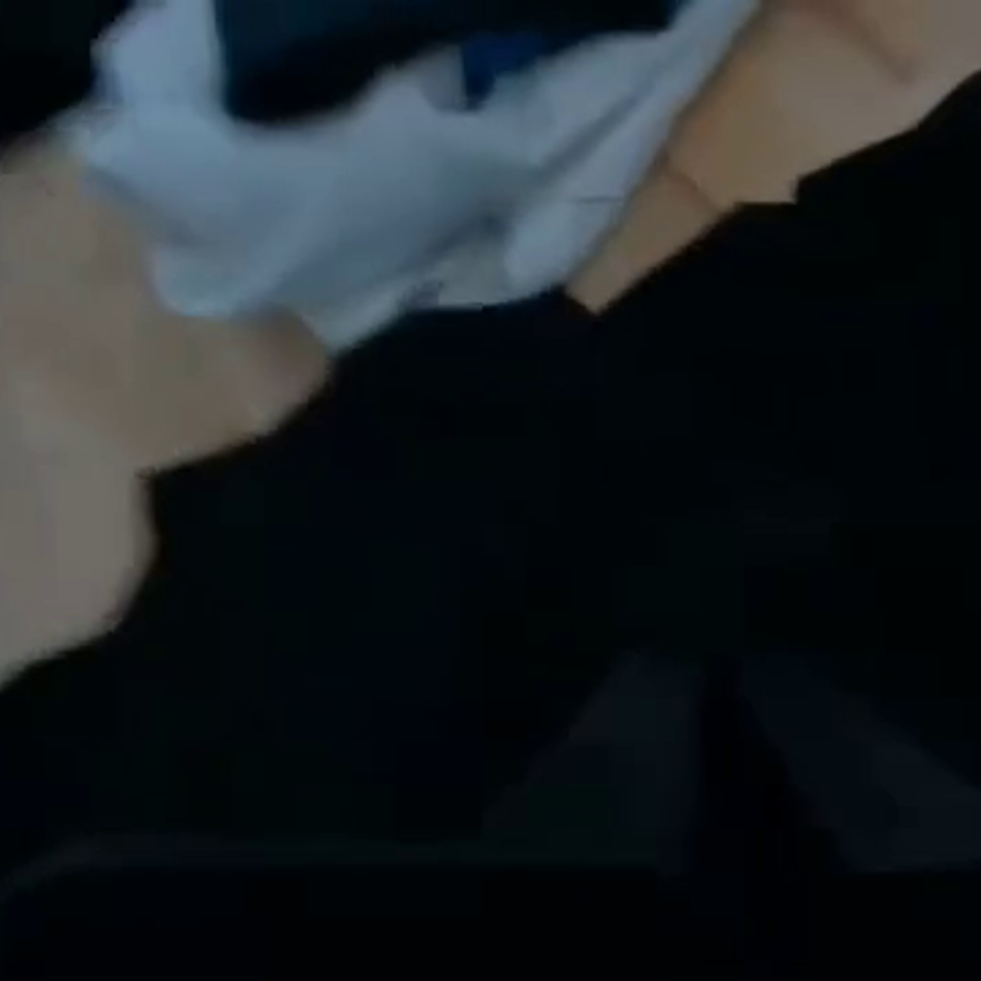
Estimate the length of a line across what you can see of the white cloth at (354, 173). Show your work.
Real size ~ 18.0 cm
Endpoints: (91, 173), (644, 173)
Apparent size = 644 - 91 = 553 px
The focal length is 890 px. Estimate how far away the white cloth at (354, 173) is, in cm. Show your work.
Distance = focal length * real size / apparent size = 890 * 18.0 / 553 = 29.0 cm
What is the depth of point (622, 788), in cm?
6.3
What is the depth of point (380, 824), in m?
0.262
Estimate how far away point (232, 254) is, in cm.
29.4
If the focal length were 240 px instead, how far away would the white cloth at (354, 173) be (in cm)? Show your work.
Distance = focal length * real size / apparent size = 240 * 18.0 / 553 = 7.8 cm
